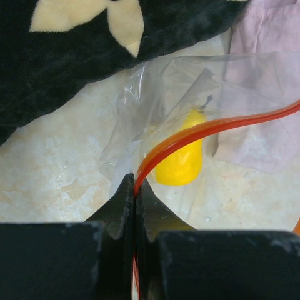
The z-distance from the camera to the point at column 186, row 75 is 35cm.
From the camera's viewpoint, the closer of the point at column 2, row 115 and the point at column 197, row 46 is the point at column 2, row 115.
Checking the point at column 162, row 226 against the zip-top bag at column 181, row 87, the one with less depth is the point at column 162, row 226.
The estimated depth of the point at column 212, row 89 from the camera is 35cm.
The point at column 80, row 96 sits 35cm from the camera.
